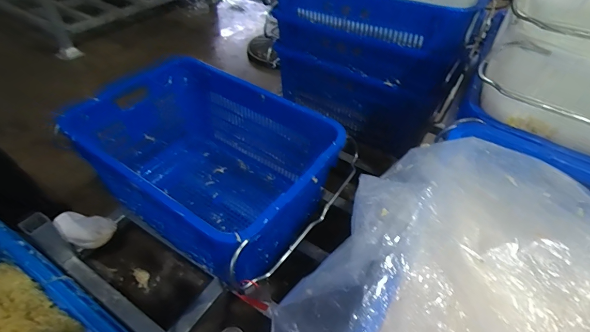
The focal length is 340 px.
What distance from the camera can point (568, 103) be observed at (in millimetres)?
582

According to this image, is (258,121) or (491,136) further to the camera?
(258,121)

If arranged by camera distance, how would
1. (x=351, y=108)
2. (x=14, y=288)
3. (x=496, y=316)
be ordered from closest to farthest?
1. (x=496, y=316)
2. (x=14, y=288)
3. (x=351, y=108)

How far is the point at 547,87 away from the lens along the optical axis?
575 mm

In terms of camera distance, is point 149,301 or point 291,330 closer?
point 291,330

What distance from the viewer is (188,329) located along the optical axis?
0.747m

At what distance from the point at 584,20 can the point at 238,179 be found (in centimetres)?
87.3

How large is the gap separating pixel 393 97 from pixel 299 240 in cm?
56.1

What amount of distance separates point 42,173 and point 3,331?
609 millimetres

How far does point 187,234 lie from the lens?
0.697 metres

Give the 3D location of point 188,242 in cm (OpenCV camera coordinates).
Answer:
(-23.6, 17.0, 74.7)

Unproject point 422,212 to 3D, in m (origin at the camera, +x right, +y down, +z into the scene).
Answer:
(0.151, 0.055, 0.398)

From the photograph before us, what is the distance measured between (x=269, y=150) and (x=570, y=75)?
76.2 centimetres

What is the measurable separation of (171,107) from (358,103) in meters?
0.610

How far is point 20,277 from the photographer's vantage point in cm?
79.1

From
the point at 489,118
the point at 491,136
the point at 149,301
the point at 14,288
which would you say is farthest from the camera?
the point at 149,301

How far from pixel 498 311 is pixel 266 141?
2.663 ft

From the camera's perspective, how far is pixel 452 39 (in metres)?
0.850

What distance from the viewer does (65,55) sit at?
6.211 feet

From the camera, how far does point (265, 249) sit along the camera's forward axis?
2.409ft

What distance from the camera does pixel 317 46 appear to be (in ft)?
3.427

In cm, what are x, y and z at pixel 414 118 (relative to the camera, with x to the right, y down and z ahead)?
(35.5, -14.2, 99.6)

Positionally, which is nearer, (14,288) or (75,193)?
(14,288)
